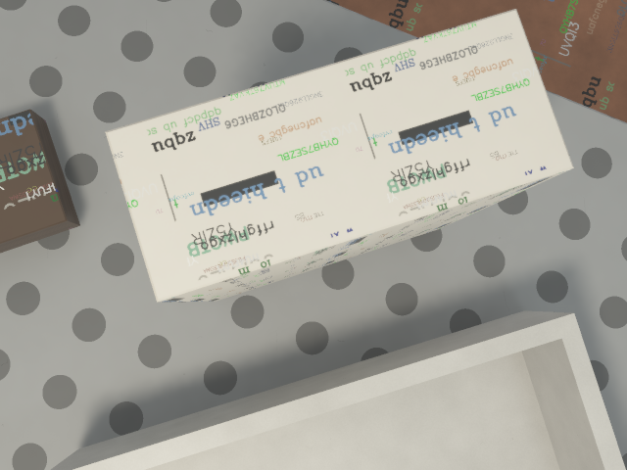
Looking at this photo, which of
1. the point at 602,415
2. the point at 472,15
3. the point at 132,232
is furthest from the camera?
the point at 472,15

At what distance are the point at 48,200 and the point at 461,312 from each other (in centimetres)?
27.1

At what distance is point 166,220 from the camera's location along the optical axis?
0.738 ft

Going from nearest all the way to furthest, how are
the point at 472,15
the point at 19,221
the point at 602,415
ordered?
1. the point at 602,415
2. the point at 19,221
3. the point at 472,15

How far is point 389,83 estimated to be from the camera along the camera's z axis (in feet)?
0.77

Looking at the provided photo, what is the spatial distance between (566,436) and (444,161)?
24.4 cm

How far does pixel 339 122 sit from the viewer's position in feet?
0.76

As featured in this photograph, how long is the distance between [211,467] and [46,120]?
0.25 m

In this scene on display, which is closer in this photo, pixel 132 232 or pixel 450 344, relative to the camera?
pixel 450 344

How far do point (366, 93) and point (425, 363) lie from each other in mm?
176

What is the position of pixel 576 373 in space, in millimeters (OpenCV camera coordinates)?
(143, 75, 358)

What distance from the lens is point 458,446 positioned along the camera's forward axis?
422mm

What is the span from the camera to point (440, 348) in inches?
14.99

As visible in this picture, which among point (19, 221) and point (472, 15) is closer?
point (19, 221)

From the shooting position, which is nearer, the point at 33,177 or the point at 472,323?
the point at 33,177

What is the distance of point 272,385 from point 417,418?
0.10m

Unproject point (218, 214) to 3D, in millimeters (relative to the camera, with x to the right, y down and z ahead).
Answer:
(-32, -7, 226)

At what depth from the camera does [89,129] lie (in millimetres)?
434

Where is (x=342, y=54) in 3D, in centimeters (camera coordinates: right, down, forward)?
(2.0, -12.3, 44.7)

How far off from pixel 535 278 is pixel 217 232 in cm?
28.1

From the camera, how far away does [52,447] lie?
0.41m

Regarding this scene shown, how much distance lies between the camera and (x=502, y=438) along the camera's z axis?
0.42 meters

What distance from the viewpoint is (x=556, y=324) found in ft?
1.18
